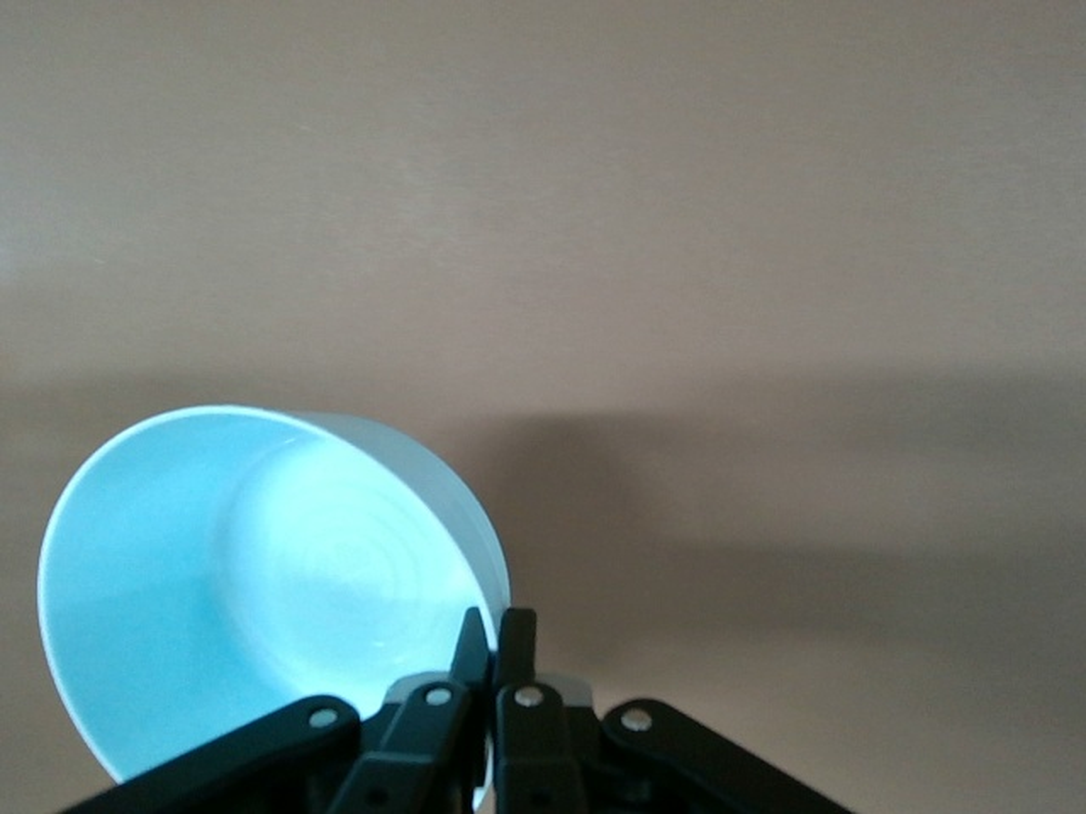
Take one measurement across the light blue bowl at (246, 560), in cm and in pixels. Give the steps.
Actual size ~ 11.0 cm
Edges: (42, 624), (479, 507)
Size in the image = sqrt((479 - 42)**2 + (624 - 507)**2) = 452 px
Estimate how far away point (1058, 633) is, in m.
0.24
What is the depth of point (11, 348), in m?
0.31
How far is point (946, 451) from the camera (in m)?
0.24
